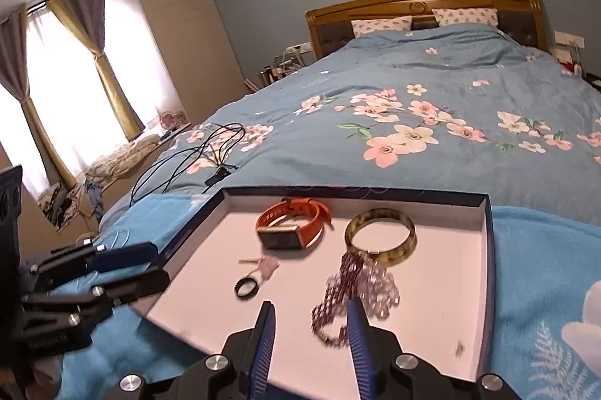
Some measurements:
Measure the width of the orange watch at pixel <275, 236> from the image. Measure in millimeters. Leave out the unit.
74

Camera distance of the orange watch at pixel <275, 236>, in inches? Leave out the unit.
10.3

